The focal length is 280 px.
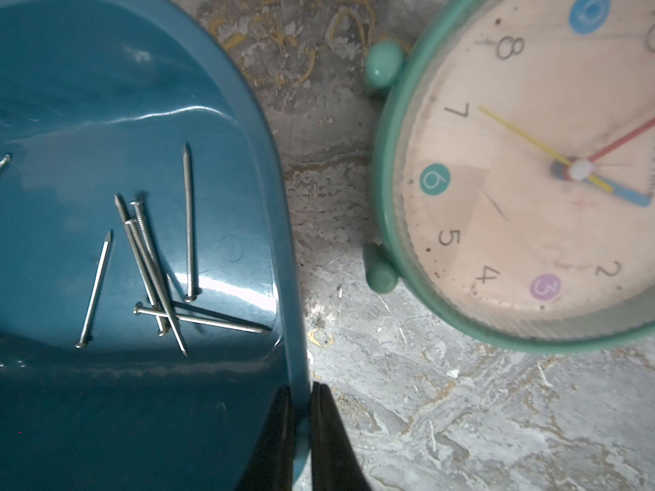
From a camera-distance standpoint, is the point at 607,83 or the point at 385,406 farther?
the point at 385,406

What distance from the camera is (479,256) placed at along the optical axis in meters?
0.109

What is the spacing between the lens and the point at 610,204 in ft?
0.334

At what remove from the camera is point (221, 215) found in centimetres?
13.7

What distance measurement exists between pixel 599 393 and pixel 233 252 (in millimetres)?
209

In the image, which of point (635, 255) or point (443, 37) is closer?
point (443, 37)

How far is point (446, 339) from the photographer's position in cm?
15.4

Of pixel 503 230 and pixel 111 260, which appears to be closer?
pixel 503 230

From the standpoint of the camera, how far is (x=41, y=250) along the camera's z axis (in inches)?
5.87

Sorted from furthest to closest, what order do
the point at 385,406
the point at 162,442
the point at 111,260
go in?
the point at 385,406 > the point at 111,260 > the point at 162,442

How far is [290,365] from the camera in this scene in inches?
3.06

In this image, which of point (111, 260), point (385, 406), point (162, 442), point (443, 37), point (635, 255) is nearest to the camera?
point (443, 37)

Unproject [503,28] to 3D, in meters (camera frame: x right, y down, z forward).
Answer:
(0.053, -0.061, 0.087)

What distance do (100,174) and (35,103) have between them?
3.7 centimetres

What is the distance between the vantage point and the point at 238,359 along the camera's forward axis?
0.155m

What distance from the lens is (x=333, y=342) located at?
0.157 m

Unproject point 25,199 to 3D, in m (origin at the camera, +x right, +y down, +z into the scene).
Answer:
(-0.170, -0.024, 0.142)

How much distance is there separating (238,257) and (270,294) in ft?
0.082

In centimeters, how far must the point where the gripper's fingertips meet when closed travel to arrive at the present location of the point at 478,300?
7.4

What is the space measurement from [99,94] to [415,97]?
0.136m

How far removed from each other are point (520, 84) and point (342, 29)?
0.070 m

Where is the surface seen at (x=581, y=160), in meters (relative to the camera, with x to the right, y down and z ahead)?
(0.083, -0.026, 0.097)

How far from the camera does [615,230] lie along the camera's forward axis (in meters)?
0.104

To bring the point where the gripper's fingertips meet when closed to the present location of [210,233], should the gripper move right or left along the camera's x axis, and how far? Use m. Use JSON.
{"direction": "left", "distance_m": 0.056}

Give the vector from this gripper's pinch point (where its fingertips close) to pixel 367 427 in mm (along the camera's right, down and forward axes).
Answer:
(30, 56, 78)

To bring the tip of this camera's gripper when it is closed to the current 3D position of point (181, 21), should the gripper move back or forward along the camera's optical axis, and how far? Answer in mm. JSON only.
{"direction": "back", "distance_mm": 35}

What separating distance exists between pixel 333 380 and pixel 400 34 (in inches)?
6.54
